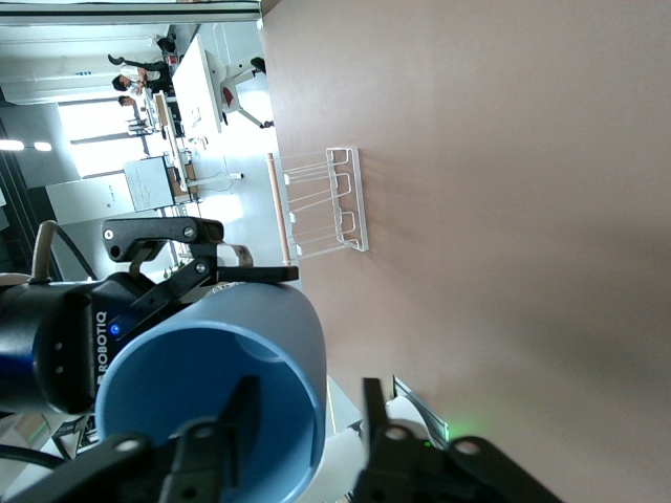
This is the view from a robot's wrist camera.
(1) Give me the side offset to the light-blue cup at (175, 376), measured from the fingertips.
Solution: left by 64 mm
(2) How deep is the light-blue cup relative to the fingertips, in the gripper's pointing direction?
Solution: about 24 mm
